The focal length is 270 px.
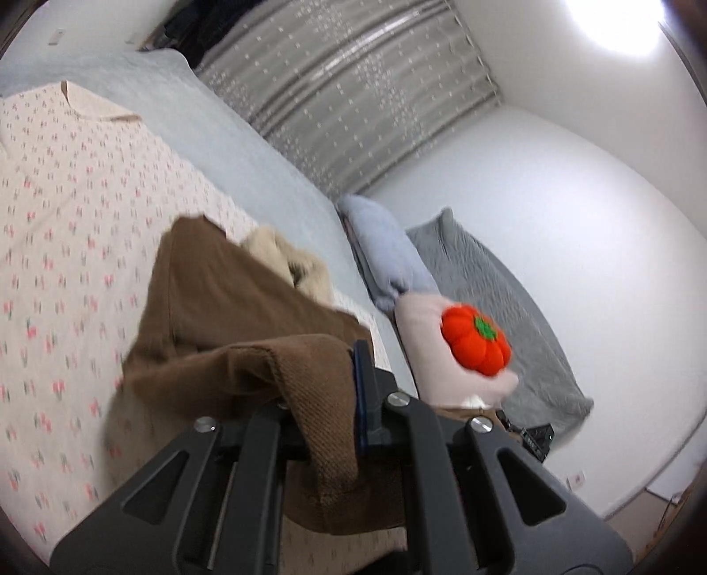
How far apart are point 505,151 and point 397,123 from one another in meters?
1.043

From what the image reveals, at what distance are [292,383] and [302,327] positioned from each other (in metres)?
0.413

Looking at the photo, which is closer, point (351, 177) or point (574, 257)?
point (574, 257)

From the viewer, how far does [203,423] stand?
0.212 feet

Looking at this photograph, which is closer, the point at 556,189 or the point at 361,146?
the point at 556,189

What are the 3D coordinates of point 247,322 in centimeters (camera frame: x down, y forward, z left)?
(6.0, 37.8, 14.0)

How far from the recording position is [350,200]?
5.133 feet

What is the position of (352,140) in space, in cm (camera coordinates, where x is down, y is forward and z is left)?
(-129.4, 226.9, -8.0)

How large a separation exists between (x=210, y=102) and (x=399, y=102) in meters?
1.851

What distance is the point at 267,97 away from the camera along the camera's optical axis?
1.838m

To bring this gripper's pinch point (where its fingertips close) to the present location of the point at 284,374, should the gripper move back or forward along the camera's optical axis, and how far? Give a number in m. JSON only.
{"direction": "back", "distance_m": 0.054}

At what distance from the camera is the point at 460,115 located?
2.274m

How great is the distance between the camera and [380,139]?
2.321 metres

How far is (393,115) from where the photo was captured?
2.188 metres

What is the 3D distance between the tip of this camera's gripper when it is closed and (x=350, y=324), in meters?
0.493

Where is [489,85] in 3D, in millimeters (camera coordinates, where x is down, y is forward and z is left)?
(-2130, 2061, -1584)

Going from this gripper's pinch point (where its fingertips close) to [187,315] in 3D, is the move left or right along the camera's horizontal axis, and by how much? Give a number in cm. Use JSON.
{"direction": "left", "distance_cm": 17.9}

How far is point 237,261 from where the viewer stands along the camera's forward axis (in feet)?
1.374

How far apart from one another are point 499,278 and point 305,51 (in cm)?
227.0

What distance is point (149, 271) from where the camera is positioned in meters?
0.294

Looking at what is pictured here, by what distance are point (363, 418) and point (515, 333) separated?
1.467 m

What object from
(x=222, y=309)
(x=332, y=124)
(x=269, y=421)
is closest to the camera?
(x=269, y=421)

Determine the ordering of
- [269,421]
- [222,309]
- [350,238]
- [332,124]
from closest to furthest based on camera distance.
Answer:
1. [269,421]
2. [222,309]
3. [350,238]
4. [332,124]

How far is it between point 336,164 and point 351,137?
0.980 ft

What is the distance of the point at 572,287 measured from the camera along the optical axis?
1.133 meters

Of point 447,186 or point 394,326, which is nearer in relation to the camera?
point 394,326

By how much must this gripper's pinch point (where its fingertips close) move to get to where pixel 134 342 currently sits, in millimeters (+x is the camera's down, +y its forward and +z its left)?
(30, 91, 223)
